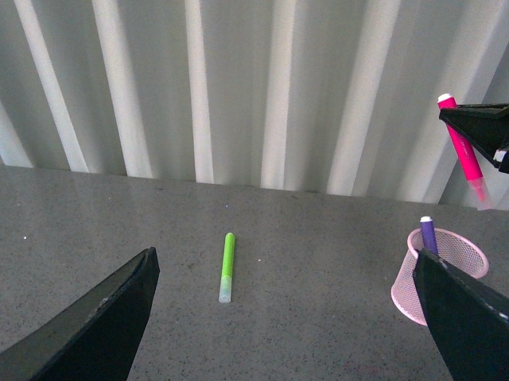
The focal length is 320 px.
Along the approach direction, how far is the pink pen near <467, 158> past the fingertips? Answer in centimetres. ~21.4 centimetres
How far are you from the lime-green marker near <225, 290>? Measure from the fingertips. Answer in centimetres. ~35.5 centimetres
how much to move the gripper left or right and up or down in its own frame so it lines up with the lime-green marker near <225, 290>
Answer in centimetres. left 4.8 centimetres, then down 26.2 centimetres
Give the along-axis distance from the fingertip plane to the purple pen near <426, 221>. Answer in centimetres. ~25.4 centimetres
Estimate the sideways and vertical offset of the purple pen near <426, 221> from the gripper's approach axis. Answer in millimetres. right 211 millimetres, then down 162 millimetres
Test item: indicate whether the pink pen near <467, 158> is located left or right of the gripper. right
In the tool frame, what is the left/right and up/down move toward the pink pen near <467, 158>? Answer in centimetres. right 20.5 centimetres, then down 5.6 centimetres
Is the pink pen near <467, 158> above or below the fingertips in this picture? above
